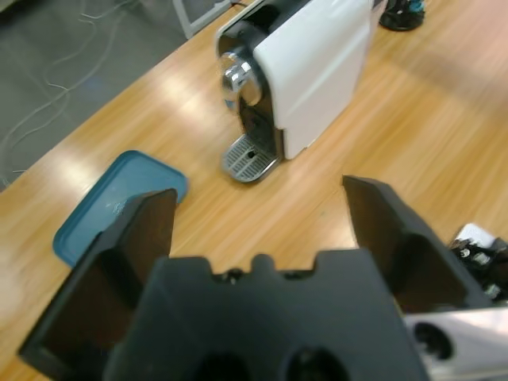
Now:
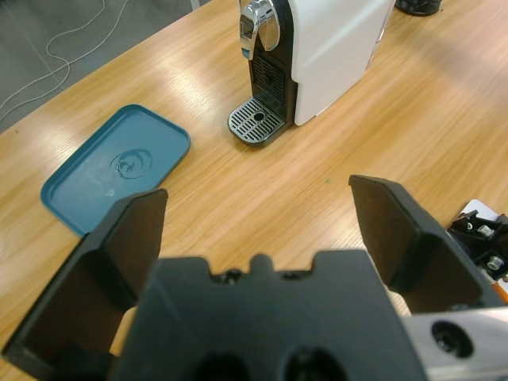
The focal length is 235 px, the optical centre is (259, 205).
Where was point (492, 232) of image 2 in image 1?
[488, 259]
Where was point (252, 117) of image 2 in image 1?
[245, 156]
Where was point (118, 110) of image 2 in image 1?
[118, 157]
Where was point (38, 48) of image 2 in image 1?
[37, 76]
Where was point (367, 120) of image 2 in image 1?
[358, 146]
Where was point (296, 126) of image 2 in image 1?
[287, 160]
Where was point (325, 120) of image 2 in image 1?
[316, 150]
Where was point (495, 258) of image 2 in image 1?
[492, 287]
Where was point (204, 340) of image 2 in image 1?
on the gripper
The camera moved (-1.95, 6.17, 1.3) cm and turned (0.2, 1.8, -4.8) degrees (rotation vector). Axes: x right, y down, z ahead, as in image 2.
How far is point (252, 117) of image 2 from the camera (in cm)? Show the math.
In image 1: (245, 156)
Lens distortion: small
With the camera's turn undone = (245, 156) rotated by (-0.2, -1.8, 4.8) degrees = (242, 155)
Parallax in y = 155 − 117 = 38 px
Pixels from centre = 155 − 205 = -50 px
Depth = (focal length × move down − pixels from centre × move ahead) ÷ parallax = (235 × 6.17 − (-50) × 1.3) ÷ 38 = (1449.95 − (-65)) ÷ 38 = 1514.95 ÷ 38 = 39.9 cm
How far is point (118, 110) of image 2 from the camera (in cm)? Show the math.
In image 1: (118, 157)
Lens distortion: small
With the camera's turn undone = (118, 157) rotated by (-0.2, -1.8, 4.8) degrees = (112, 145)
Parallax in y = 145 − 110 = 35 px
Pixels from centre = 145 − 205 = -60 px
Depth = (focal length × move down − pixels from centre × move ahead) ÷ parallax = (235 × 6.17 − (-60) × 1.3) ÷ 35 = (1449.95 − (-78)) ÷ 35 = 1527.95 ÷ 35 = 43.7 cm
